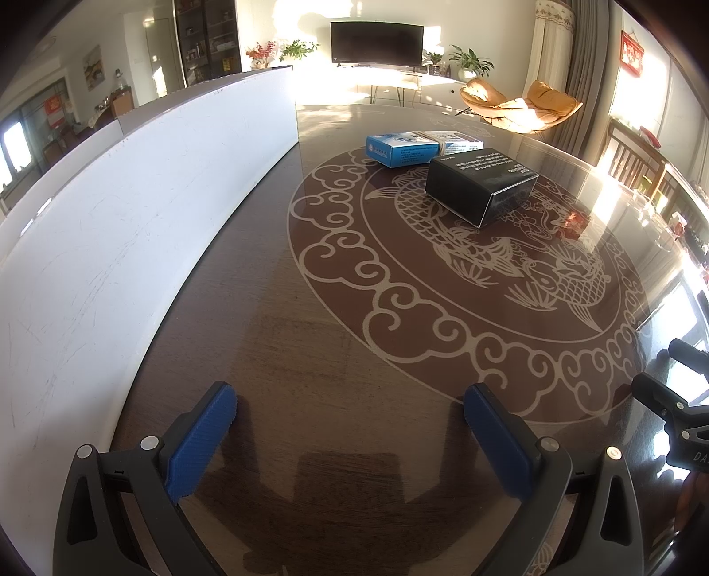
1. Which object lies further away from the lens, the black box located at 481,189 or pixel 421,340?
black box located at 481,189
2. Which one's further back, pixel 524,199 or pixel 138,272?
pixel 524,199
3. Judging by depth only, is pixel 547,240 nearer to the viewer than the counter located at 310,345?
no
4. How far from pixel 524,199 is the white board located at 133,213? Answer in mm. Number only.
295
